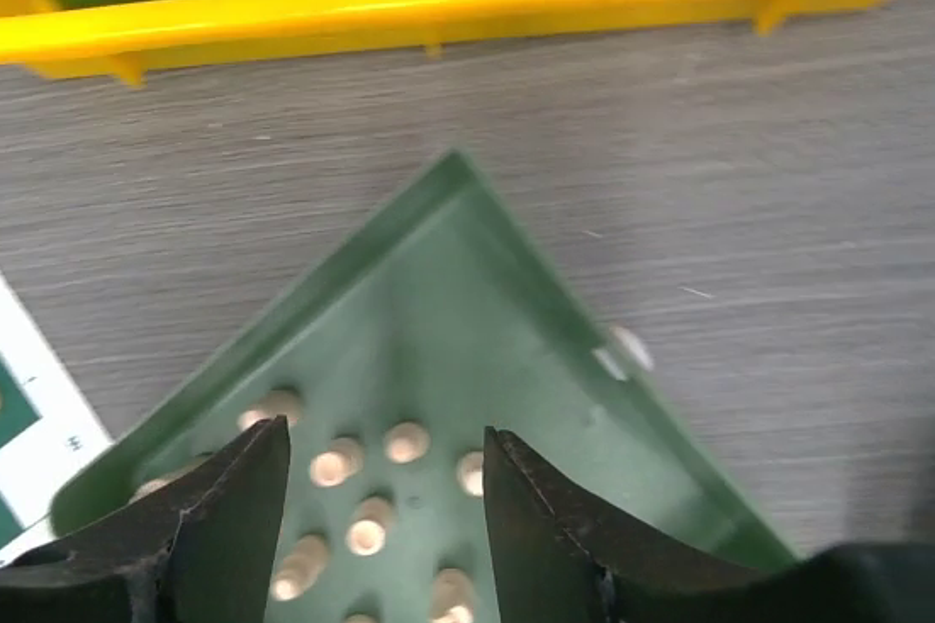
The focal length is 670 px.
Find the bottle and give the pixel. Can't see any bottle.
